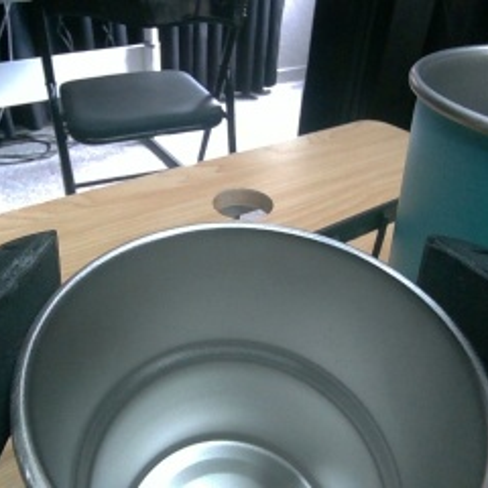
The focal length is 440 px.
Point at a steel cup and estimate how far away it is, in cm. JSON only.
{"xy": [255, 356], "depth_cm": 10.3}
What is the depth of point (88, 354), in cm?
8.5
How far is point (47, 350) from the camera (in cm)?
7.4
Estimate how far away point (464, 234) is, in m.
0.088
